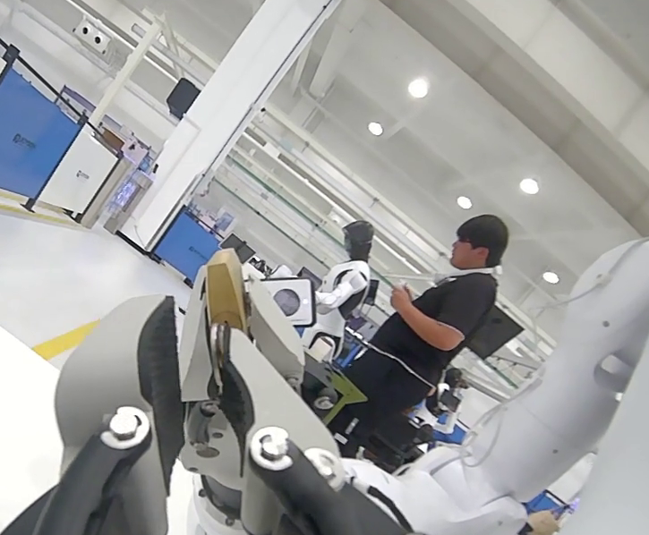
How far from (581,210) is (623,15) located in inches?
100.93

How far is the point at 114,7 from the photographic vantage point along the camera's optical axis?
709.2 centimetres

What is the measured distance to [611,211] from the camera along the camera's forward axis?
7299mm

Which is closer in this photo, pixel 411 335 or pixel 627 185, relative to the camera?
pixel 411 335

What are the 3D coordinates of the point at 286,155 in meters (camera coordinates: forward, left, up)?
(7.980, 0.677, 1.968)

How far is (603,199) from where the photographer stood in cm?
726.8

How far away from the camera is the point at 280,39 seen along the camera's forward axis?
6.31 metres

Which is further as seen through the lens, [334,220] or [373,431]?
[334,220]

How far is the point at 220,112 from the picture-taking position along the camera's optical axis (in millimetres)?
6725

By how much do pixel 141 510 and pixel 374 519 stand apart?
5.5 centimetres

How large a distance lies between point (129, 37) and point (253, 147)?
8.652ft

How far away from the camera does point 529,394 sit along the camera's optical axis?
0.55 meters

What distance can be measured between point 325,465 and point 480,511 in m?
0.51

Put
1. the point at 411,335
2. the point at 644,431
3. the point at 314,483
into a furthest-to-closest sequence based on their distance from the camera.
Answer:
the point at 411,335
the point at 644,431
the point at 314,483

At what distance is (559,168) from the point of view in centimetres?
728.7

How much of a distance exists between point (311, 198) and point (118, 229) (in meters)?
3.41

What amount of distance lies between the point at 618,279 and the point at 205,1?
8.50 m

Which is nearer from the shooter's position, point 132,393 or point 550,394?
point 132,393

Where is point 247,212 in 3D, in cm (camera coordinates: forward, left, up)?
(794.3, 138.6, 101.1)

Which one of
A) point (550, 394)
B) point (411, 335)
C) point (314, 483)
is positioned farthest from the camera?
point (411, 335)

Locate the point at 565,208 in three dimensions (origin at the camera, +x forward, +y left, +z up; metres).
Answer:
(7.544, -3.588, 0.856)

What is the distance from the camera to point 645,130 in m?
6.71

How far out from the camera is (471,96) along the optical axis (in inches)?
278.16
